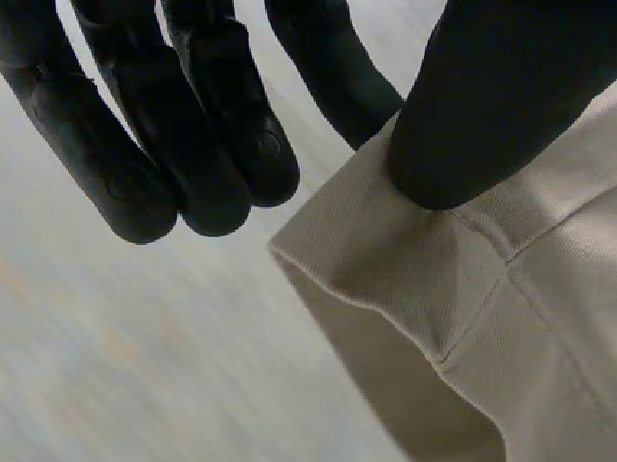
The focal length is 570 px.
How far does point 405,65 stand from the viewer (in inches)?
29.98

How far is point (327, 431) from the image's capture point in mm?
678

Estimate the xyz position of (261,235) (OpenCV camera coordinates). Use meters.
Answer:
(-0.056, 0.005, 0.671)

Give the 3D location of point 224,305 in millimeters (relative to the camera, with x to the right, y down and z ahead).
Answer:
(-98, 87, 651)

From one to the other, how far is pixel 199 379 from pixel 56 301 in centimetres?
18.1

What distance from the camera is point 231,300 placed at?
2.147 ft

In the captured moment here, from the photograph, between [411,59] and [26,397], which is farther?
[411,59]

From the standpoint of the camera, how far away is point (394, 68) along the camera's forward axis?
757mm

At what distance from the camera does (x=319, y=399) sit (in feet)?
2.223

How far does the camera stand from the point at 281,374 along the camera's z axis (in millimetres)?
667

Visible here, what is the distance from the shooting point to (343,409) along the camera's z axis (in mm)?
685

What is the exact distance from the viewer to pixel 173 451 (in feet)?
2.055

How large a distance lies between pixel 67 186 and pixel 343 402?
0.410 m

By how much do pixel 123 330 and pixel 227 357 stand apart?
0.122m
